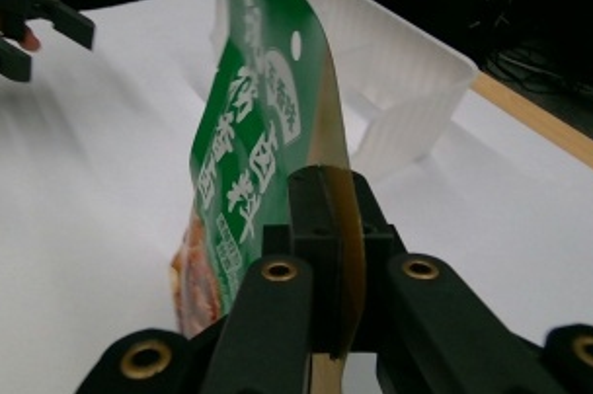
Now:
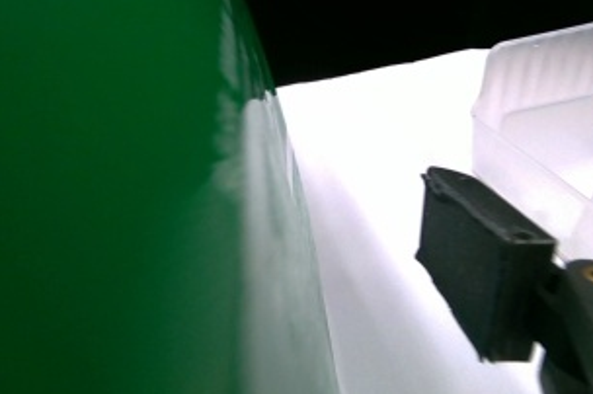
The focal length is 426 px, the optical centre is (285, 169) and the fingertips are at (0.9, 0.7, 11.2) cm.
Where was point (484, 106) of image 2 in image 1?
[219, 32]
